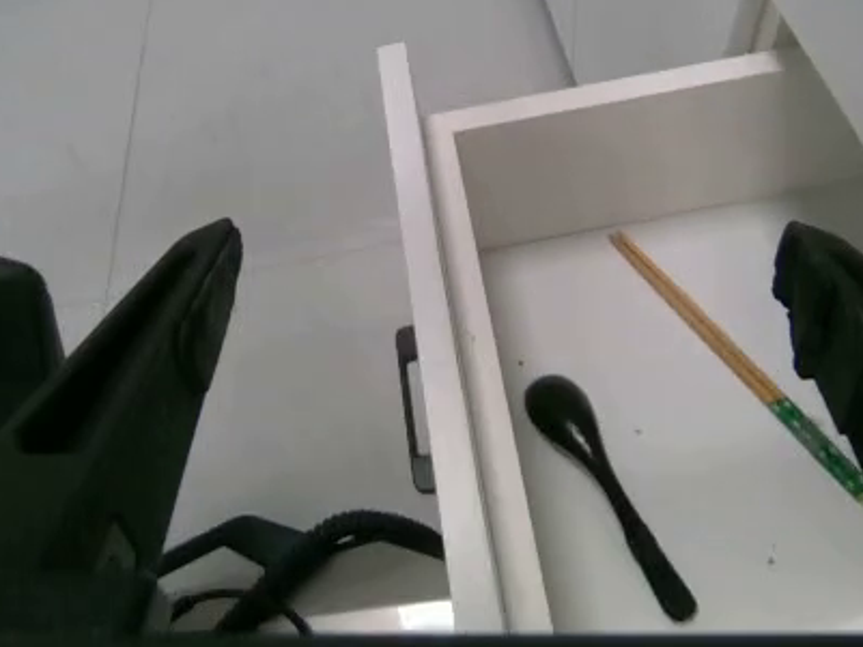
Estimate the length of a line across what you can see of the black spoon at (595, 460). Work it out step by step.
Physical span ≈ 16.2 cm
Edges: (538, 378), (696, 606)
Apparent span = sqrt((696 - 538)^2 + (606 - 378)^2) = 277 px
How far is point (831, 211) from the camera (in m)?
0.508
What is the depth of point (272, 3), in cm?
131.0
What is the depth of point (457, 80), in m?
1.129
